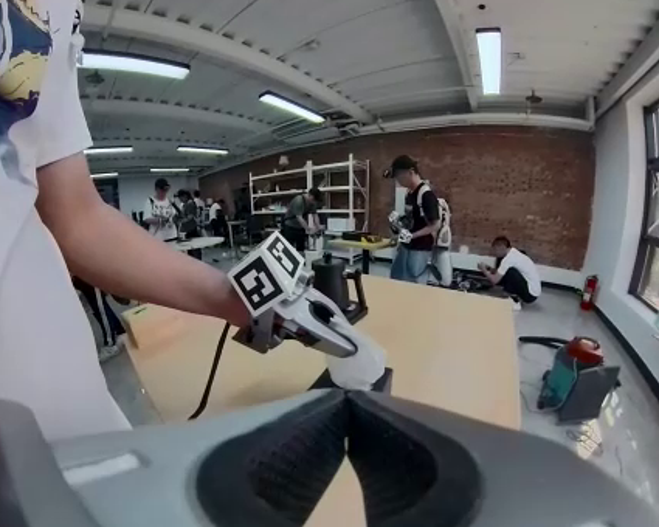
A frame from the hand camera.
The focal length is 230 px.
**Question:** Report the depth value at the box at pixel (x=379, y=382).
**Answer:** Approx. 0.36 metres.

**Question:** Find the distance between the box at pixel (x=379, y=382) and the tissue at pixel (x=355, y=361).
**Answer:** Approx. 0.08 metres.

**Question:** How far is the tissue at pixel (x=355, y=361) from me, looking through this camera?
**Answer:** Approx. 0.32 metres.

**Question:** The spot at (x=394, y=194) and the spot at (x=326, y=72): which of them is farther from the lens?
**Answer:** The spot at (x=394, y=194).

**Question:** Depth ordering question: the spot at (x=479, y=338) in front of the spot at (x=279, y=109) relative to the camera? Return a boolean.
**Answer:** True

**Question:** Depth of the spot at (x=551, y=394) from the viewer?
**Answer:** Approx. 0.92 metres.

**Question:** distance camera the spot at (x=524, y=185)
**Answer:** Approx. 2.80 metres.

